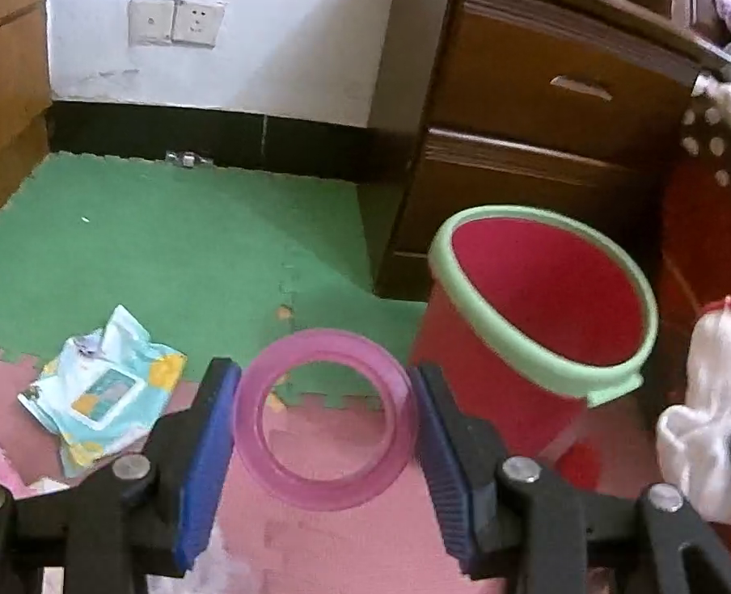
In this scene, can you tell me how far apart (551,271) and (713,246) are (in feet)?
0.828

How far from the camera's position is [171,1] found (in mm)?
735

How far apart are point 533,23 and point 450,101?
14.2cm

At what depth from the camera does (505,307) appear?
2.045ft

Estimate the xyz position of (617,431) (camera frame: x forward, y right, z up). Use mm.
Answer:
(663, 382, -210)

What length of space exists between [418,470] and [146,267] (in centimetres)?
49.6

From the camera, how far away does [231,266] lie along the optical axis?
2.489ft

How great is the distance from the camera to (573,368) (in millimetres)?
377

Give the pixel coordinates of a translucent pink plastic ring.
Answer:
(326, 418)

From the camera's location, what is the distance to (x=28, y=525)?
6.2 centimetres

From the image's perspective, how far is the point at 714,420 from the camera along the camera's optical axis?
0.422 feet

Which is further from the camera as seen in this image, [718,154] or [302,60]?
[302,60]

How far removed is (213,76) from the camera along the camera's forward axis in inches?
33.39

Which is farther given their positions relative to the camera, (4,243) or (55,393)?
(4,243)

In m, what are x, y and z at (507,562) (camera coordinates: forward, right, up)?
(0.070, 0.023, -0.043)

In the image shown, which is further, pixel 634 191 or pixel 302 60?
pixel 302 60

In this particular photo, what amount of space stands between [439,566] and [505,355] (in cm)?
26.7

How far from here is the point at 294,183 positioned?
975 millimetres
